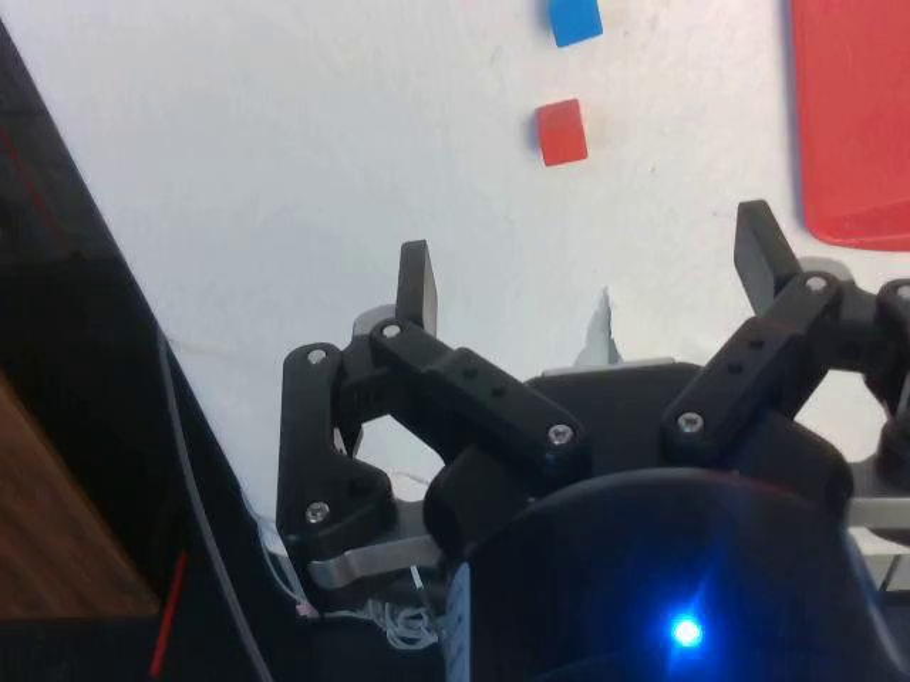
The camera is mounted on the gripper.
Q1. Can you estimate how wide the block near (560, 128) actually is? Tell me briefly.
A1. The real width of the block near (560, 128) is roughly 2.8 cm.

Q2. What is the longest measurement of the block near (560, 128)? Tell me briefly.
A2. In real life, the block near (560, 128) is about 4.0 cm long.

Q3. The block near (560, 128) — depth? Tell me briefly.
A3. Looking through the camera, the block near (560, 128) is about 56.2 cm away.

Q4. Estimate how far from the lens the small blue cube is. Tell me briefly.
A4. From where the picture was taken, the small blue cube is about 50.8 cm away.

